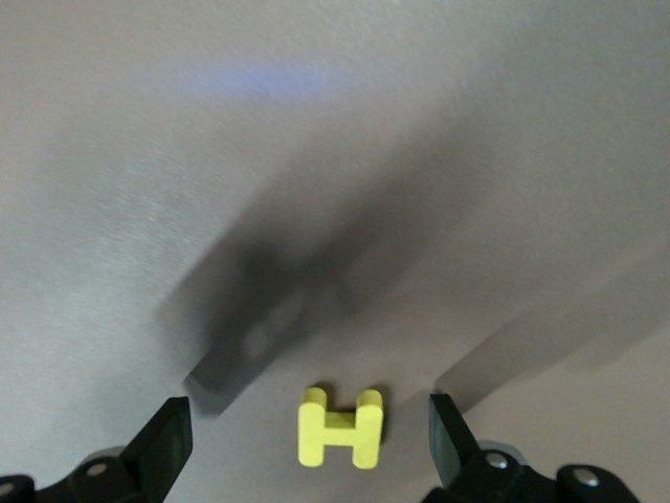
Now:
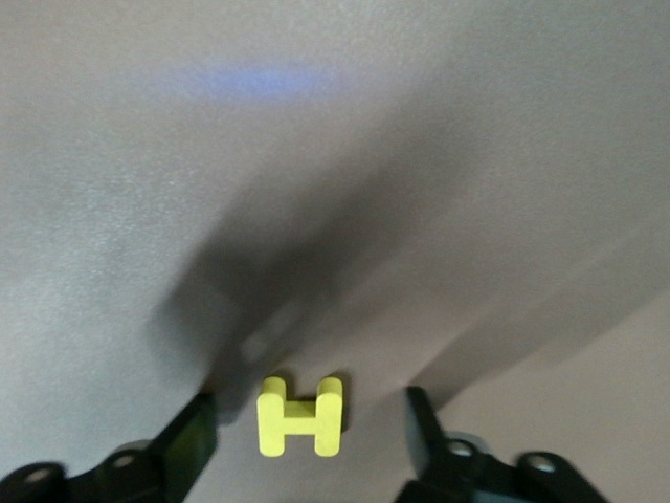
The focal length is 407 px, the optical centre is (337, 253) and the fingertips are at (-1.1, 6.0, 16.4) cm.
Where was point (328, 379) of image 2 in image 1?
[368, 391]
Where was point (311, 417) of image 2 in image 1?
[350, 429]
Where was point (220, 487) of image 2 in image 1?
[257, 496]
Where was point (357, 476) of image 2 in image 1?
[394, 490]
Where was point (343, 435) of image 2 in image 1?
[382, 447]
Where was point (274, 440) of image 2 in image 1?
[314, 450]
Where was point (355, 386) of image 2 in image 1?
[391, 396]
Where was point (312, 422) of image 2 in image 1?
[351, 434]
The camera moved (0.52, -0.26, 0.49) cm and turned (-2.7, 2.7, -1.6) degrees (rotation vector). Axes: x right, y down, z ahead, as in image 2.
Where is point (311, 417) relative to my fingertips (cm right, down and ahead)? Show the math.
Same point in image 1: (350, 429)
Lens distortion: small
Corrected for the turn = (350, 429) rotated by (2.7, -2.7, 1.6) degrees = (326, 407)
Parallax in x = 326 - 311 = 15 px
Pixels from centre = 326 - 337 = -11 px
Depth = (focal length * move right - pixels from centre * move ahead) / parallax = (407 * 0.52 - (-11) * 0.49) / 15 = (211.64 - (-5.39)) / 15 = 217.03 / 15 = 14.5 cm
Right of the camera = (x - centre x) * depth / focal length = (311 - 337) * 14.5 / 407 = -0.9 cm
Down from the camera = (y - centre y) * depth / focal length = (417 - 253) * 14.5 / 407 = 5.8 cm
From the fingertips = (right, down, depth) - fingertips = (-0.9, 5.8, 14.5) - (-1.1, 6.0, 16.4) = (0.2, -0.2, -1.9) cm
Would the fingertips close on that exact spot? yes
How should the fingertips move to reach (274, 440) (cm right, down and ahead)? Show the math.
Same point in image 1: (314, 450)
Lens distortion: small
Corrected for the turn = (314, 450) rotated by (2.7, -2.7, 1.6) degrees = (290, 427)
Parallax in x = 290 - 274 = 16 px
Pixels from centre = 290 - 337 = -47 px
Depth = (focal length * move right - pixels from centre * move ahead) / parallax = (407 * 0.52 - (-47) * 0.49) / 16 = (211.64 - (-23.03)) / 16 = 234.67 / 16 = 14.7 cm
Right of the camera = (x - centre x) * depth / focal length = (274 - 337) * 14.7 / 407 = -2.3 cm
Down from the camera = (y - centre y) * depth / focal length = (440 - 253) * 14.7 / 407 = 6.8 cm
From the fingertips = (right, down, depth) - fingertips = (-2.3, 6.8, 14.7) - (-1.1, 6.0, 16.4) = (-1.2, 0.8, -1.7) cm
Would the fingertips close on that exact spot? yes
